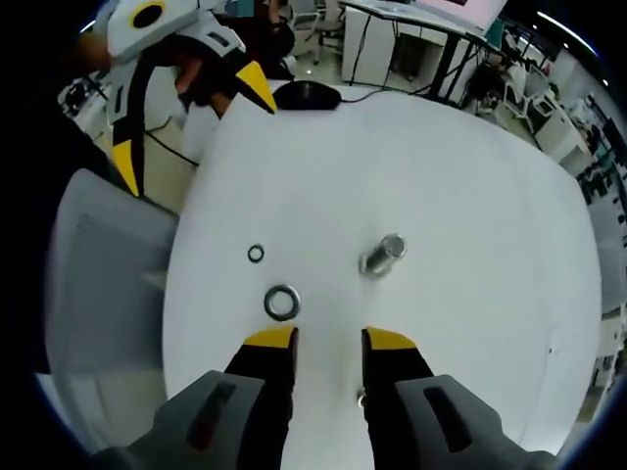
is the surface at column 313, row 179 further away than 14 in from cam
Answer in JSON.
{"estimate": false}
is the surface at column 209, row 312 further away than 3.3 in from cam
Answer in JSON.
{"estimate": true}
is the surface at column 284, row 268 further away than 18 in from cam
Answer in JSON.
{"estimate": false}
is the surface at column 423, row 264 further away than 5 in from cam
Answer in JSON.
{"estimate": true}
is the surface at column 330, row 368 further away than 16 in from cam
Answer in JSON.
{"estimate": false}
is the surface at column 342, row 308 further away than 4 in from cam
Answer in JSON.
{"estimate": true}
